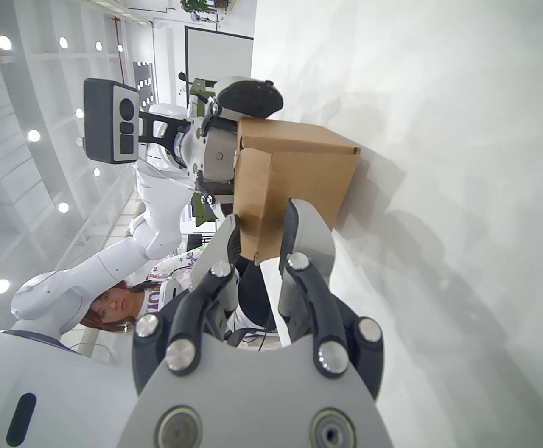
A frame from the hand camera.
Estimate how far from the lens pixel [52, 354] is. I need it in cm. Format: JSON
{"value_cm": 31.8}
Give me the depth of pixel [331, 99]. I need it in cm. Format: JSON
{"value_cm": 18.1}
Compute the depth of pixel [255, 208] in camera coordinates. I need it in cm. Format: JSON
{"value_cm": 12.5}
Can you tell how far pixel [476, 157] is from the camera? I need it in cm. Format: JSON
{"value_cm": 7.9}
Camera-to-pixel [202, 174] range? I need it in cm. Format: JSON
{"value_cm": 21.8}
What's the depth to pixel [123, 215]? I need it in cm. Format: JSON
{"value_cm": 583.1}
